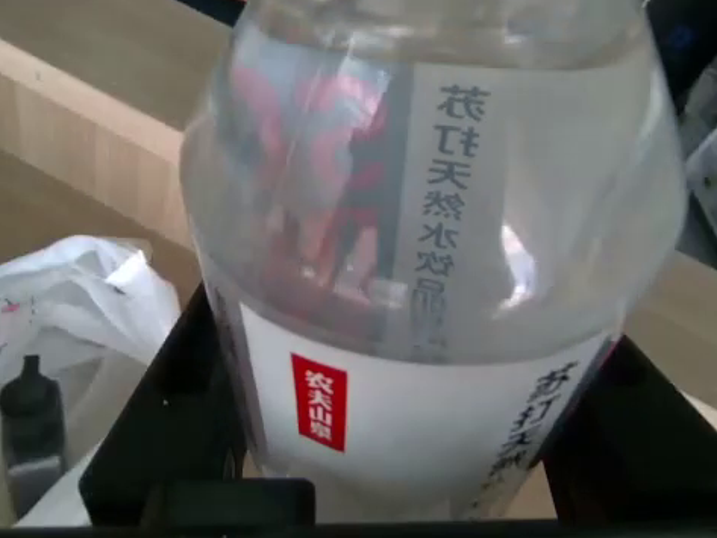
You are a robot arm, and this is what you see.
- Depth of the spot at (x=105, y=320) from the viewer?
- Approximately 0.423 m
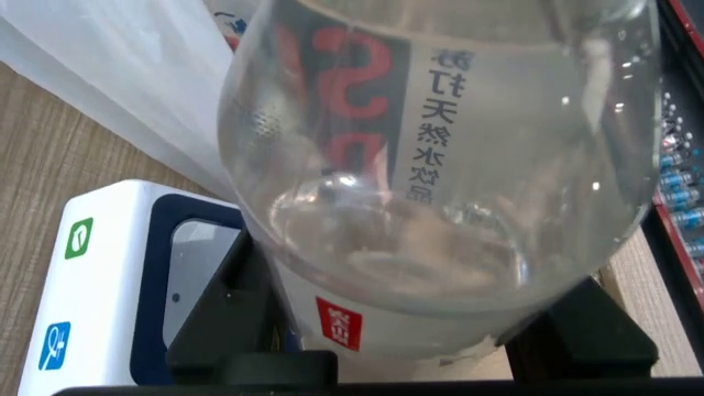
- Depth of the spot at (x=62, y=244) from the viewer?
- Approximately 0.170 m
